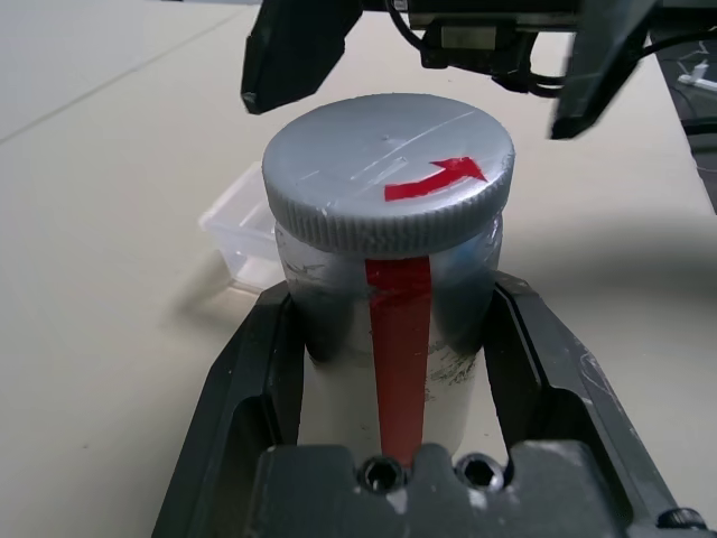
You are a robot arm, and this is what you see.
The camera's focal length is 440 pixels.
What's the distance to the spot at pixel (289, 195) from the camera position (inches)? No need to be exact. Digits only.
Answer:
3
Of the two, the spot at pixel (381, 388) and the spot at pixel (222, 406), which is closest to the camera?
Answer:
spot at pixel (222, 406)
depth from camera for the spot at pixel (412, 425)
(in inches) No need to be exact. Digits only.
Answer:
4
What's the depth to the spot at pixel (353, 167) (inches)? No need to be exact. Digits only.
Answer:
3
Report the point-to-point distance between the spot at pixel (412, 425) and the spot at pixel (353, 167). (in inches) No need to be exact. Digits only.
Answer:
3
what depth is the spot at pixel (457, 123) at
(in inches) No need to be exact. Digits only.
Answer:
4
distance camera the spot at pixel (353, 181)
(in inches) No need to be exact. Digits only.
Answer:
3
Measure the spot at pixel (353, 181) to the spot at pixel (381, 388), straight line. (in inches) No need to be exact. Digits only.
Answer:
2
